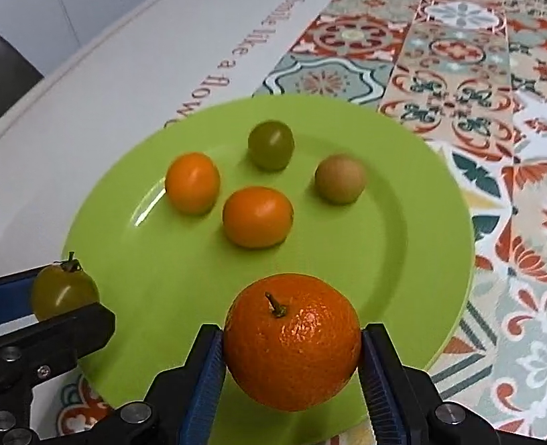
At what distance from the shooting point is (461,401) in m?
0.153

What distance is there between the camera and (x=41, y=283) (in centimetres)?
14.1

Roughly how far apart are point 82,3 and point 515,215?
111.2cm

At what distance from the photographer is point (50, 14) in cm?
83.2

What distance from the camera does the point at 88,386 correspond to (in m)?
0.183

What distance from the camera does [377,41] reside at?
1.139 ft

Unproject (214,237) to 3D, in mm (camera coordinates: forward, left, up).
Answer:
(224, 32, -8)

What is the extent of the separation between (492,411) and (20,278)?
20.3 cm

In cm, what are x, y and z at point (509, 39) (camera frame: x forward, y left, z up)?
(33.1, -23.0, 18.2)

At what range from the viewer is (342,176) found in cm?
21.0

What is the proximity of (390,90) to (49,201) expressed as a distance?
0.884 ft

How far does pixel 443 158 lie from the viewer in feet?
0.792

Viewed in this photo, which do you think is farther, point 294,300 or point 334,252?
point 334,252

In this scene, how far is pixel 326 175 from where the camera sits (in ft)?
0.699

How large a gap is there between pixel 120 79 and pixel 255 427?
0.351m

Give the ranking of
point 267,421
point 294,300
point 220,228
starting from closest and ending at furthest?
point 294,300, point 267,421, point 220,228

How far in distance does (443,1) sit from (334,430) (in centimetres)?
45.5

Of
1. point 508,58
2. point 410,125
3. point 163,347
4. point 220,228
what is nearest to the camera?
point 163,347

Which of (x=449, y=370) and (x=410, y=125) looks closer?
(x=449, y=370)

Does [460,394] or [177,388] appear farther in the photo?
[460,394]

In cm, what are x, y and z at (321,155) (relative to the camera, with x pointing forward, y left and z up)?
(24.5, -2.9, 4.0)

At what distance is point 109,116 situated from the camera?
335 millimetres

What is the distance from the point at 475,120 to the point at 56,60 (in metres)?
1.009
